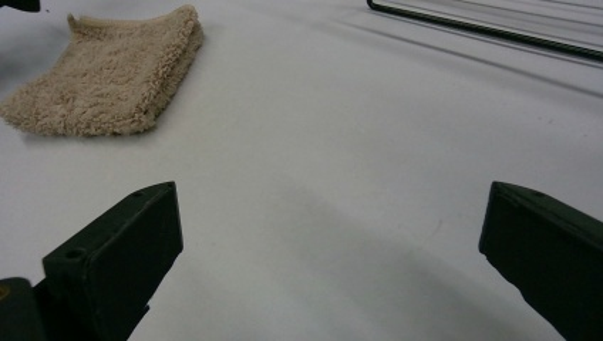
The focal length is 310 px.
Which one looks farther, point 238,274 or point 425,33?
point 425,33

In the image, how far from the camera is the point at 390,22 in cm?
22.8

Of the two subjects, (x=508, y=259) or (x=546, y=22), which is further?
(x=546, y=22)

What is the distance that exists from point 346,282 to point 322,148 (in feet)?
0.243

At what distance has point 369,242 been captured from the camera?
13.9 centimetres

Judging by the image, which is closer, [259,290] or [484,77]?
[259,290]

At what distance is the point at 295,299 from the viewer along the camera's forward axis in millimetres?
131

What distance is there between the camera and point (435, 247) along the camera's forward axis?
131 mm

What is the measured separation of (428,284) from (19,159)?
0.284 meters

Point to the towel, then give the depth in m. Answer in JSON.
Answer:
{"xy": [107, 76], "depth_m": 0.235}

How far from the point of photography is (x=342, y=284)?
131mm

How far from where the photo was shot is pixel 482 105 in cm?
16.8

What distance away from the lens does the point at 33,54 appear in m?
0.324

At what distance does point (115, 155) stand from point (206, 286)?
12.2cm

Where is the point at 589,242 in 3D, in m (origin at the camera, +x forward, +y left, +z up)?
(0.060, -0.057, -0.014)

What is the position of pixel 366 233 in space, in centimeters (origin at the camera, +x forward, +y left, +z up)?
(14.1, -3.0, -2.9)

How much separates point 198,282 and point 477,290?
0.392 feet

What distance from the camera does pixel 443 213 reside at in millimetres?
139
